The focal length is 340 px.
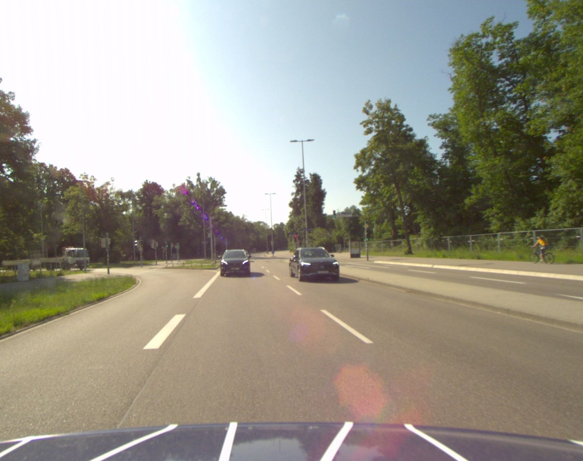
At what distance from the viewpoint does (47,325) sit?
292 inches

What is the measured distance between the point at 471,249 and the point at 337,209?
45.3 ft

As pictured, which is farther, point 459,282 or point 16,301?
point 459,282

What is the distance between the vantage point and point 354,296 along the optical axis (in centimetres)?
1164

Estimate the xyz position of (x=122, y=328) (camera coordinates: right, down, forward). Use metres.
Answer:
(-3.90, 2.24, 7.13)

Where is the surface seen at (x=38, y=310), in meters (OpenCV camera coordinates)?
(-7.51, 2.34, 8.84)

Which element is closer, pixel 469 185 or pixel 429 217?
pixel 469 185

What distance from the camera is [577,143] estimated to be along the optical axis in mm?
26410

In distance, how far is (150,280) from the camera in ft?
65.7

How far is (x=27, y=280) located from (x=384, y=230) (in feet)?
178

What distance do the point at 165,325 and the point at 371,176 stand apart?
44.2 meters

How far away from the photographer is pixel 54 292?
38.8 feet

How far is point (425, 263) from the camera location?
30.4 metres

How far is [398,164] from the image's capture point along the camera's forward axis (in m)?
44.7

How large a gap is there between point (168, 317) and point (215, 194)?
6399 centimetres

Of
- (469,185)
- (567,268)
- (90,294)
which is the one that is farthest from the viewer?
(469,185)

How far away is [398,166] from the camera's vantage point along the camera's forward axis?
4510 cm

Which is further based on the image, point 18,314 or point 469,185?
point 469,185

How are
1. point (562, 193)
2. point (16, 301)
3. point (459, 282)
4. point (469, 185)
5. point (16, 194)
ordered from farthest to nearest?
point (469, 185)
point (562, 193)
point (16, 194)
point (459, 282)
point (16, 301)

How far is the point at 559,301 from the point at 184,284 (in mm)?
14469

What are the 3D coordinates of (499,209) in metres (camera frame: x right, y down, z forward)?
(18.20, -1.69, 34.84)

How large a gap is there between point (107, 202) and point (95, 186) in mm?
3374

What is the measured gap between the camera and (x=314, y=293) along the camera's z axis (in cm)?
1285
